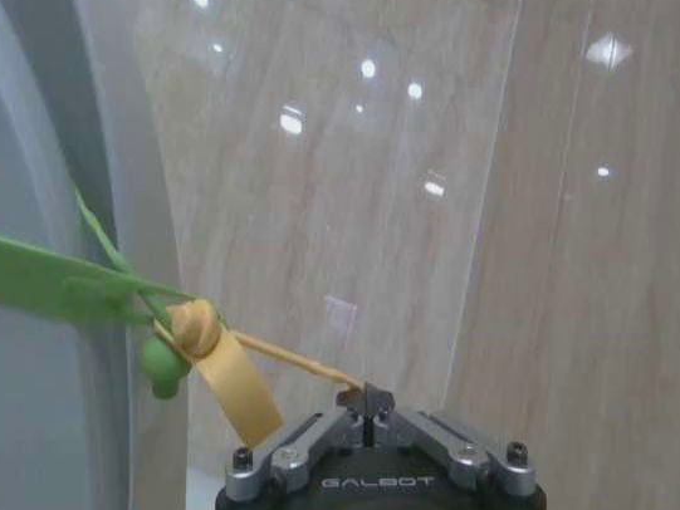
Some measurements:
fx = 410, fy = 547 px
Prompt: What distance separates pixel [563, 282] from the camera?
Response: 423 mm.

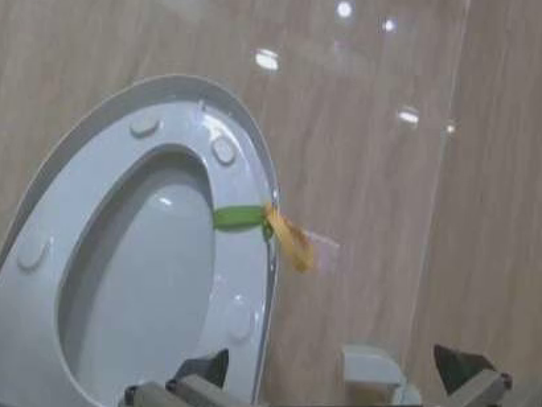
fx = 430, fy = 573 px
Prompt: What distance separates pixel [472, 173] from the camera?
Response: 760 mm.

